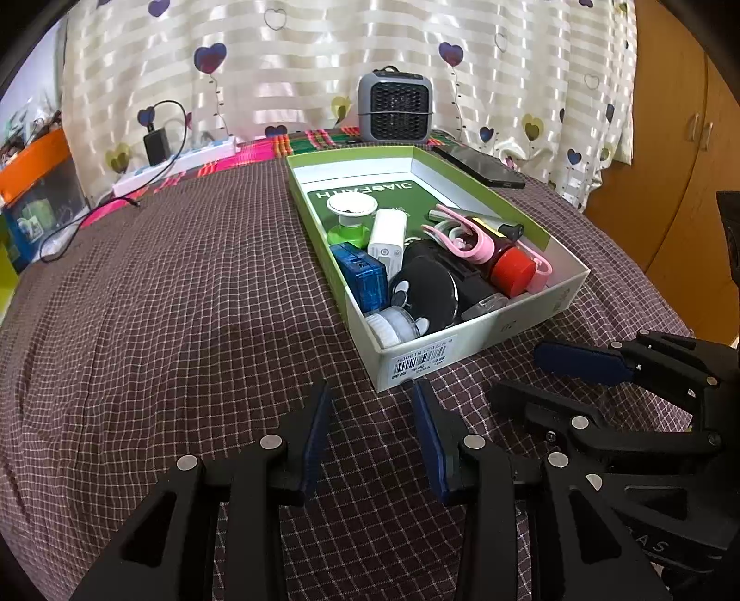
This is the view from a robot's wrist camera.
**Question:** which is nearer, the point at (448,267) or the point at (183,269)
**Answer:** The point at (448,267)

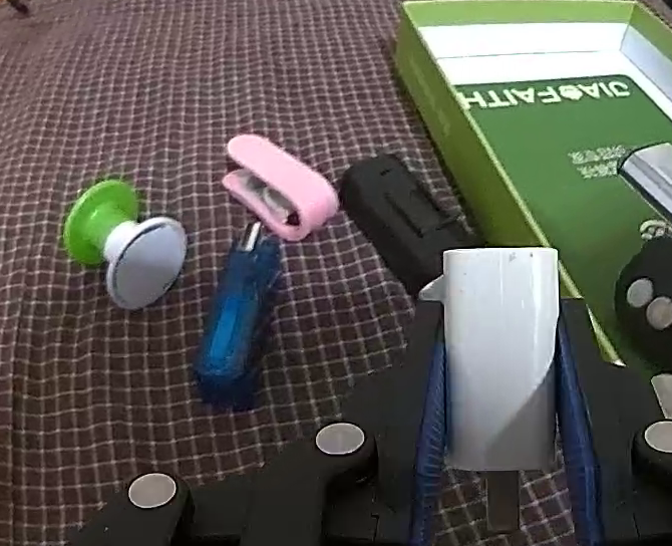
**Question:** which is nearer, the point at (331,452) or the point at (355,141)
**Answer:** The point at (331,452)

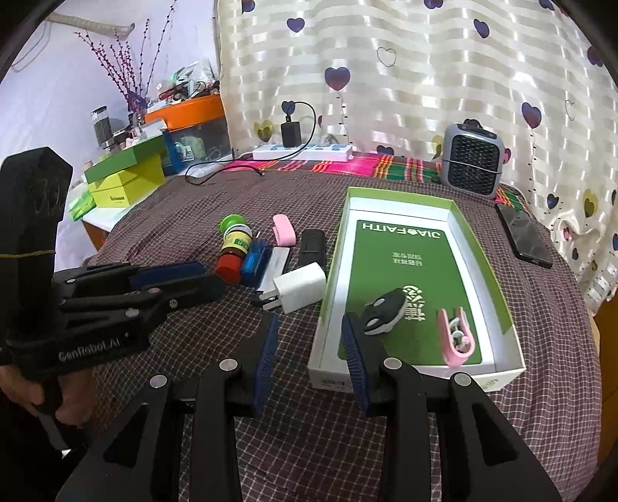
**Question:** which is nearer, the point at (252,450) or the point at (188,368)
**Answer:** The point at (252,450)

